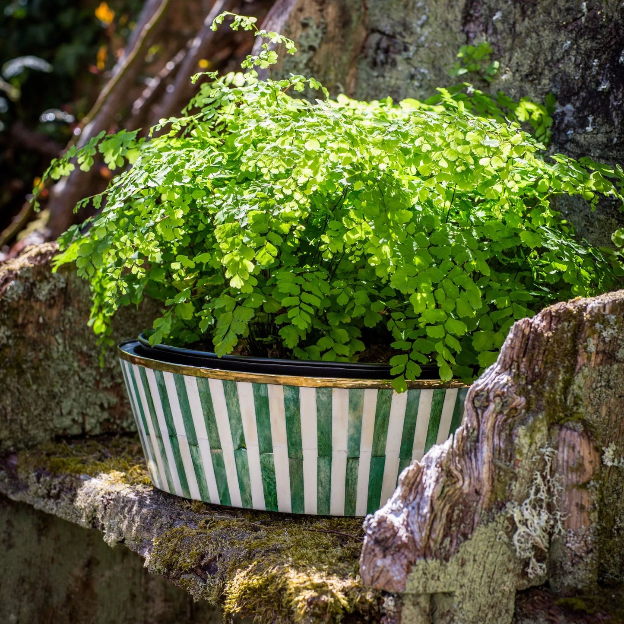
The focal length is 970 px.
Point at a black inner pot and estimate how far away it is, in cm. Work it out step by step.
Pixel: (269, 364)
Endpoints: (124, 343), (438, 376)
Size in the image = sqrt((438 - 124)**2 + (376 - 343)**2) = 316 px
Actual size ~ 36.1 cm
Depth = focal length * actual size / size in the image = 970 * 36.1 / 316 = 110.8 cm
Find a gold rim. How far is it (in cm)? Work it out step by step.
Pixel: (282, 379)
Endpoints: (120, 357), (467, 387)
Size in the image = sqrt((467 - 120)**2 + (387 - 357)**2) = 348 px
Actual size ~ 39.4 cm
Depth = focal length * actual size / size in the image = 970 * 39.4 / 348 = 109.8 cm
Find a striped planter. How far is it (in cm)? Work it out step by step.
Pixel: (281, 434)
Endpoints: (137, 424), (441, 441)
Size in the image = sqrt((441 - 137)**2 + (441 - 424)**2) = 304 px
Actual size ~ 35.5 cm
Depth = focal length * actual size / size in the image = 970 * 35.5 / 304 = 113.3 cm
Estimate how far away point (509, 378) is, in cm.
94.9
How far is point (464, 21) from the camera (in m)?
1.548
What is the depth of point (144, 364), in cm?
117.1
